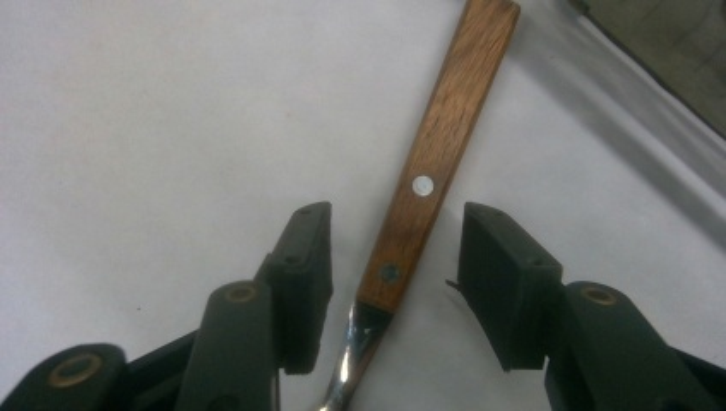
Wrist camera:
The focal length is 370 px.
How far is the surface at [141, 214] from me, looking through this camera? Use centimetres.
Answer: Roughly 12.6cm.
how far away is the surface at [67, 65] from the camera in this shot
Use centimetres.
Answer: Roughly 12.9cm.
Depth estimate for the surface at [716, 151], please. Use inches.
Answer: Roughly 4.4in.
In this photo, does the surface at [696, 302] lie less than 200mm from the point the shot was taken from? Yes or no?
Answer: Yes.
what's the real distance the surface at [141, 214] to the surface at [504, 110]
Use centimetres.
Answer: Roughly 12.5cm.
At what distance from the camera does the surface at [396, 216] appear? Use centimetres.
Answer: Roughly 10.8cm.
